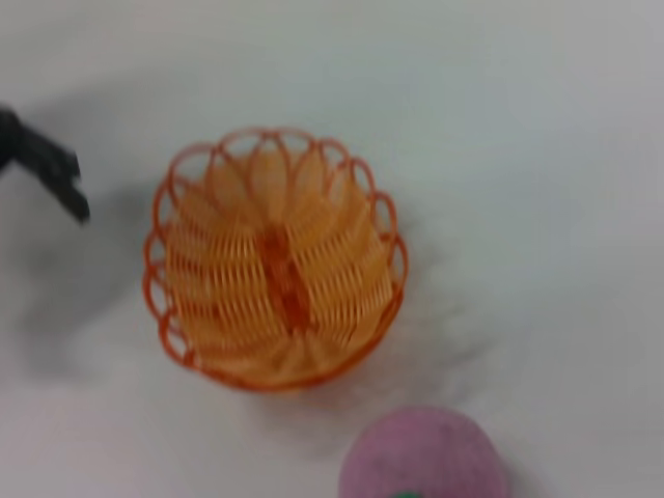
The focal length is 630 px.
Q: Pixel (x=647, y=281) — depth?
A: Approx. 310 mm.
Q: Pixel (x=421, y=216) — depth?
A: Approx. 359 mm.
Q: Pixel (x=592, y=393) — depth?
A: Approx. 279 mm.
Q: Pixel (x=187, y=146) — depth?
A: Approx. 432 mm.
